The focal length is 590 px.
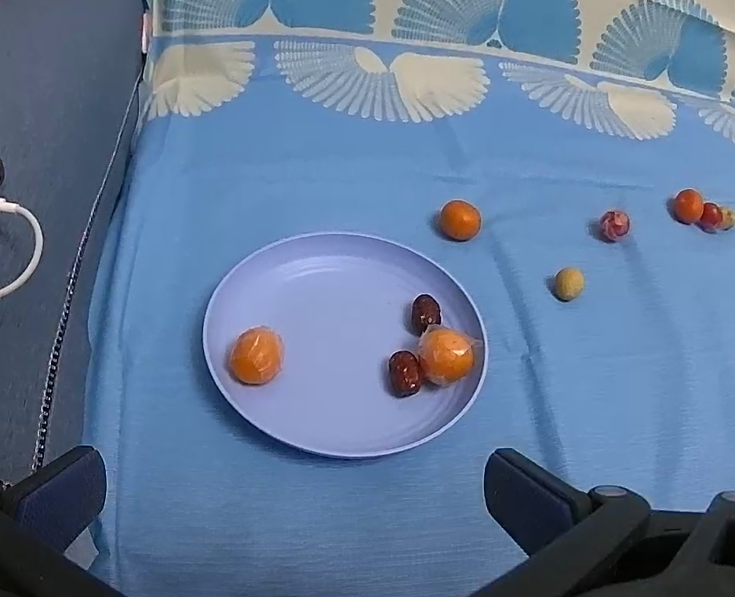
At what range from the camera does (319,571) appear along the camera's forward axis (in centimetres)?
31.6

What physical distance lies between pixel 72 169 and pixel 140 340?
0.470ft

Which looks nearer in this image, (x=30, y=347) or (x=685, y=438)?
(x=30, y=347)

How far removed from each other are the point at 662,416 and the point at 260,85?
57.0 cm

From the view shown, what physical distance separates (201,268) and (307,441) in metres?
0.179

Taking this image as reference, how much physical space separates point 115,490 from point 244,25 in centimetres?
58.0

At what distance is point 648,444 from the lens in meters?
0.394

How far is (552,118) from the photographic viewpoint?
0.690 m

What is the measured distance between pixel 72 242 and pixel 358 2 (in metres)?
0.495

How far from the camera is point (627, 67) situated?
78.3 centimetres

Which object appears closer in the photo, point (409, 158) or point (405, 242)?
point (405, 242)

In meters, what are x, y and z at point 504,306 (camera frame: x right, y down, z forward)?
(0.114, 0.006, 0.476)

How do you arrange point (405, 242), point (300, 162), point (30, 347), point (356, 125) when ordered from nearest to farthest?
point (30, 347)
point (405, 242)
point (300, 162)
point (356, 125)

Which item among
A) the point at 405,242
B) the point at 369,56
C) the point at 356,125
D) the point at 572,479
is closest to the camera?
the point at 572,479

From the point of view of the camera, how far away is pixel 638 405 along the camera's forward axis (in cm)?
41.7

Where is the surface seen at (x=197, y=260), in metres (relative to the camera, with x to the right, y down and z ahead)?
(-0.141, -0.032, 0.470)

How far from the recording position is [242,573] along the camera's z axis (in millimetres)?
308

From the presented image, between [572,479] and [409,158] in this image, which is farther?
[409,158]

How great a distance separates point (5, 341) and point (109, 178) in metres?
0.257

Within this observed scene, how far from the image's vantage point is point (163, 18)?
0.631 metres

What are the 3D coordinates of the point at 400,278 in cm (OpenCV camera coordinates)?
(2.7, -1.6, 46.8)

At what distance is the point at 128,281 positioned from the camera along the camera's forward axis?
43.4 cm

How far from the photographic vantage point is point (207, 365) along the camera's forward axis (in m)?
0.397
